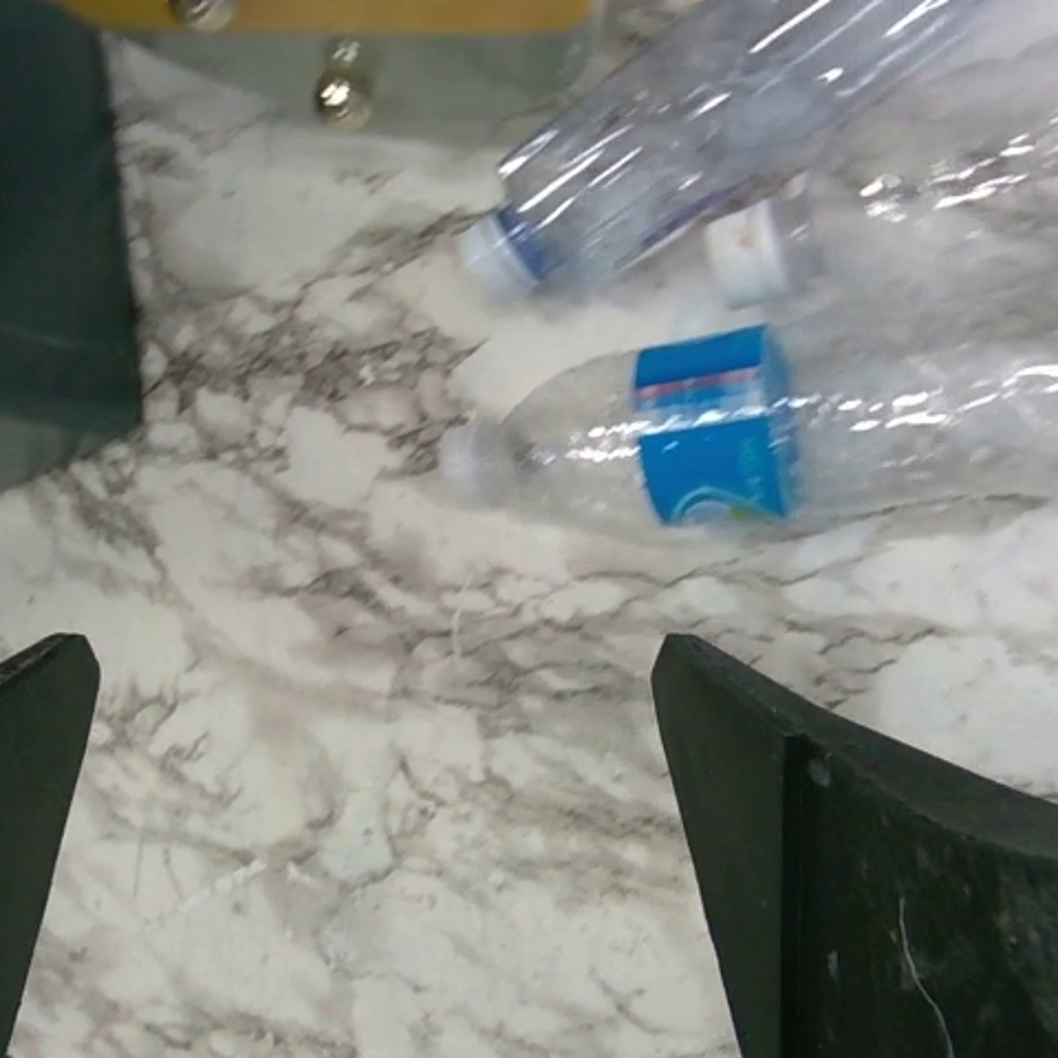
Q: Which direction, right or left, gets the blue label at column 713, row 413 over to the white bottle cap at column 492, row 263?
A: left
Q: Based on the image, is the blue label less than 100 mm across?
A: yep
